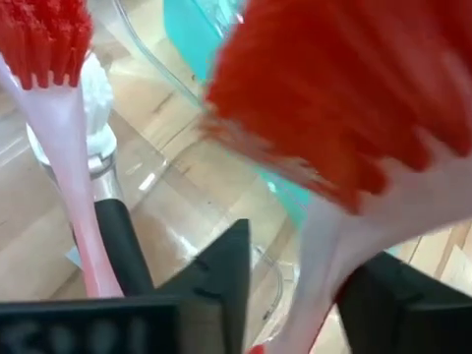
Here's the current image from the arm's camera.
In camera coordinates, the black handle @ [119, 239] has a depth of 0.168 m.
To face the black handle @ [119, 239] head-on, the hand should translate 0.086 m to the left and 0.031 m down.
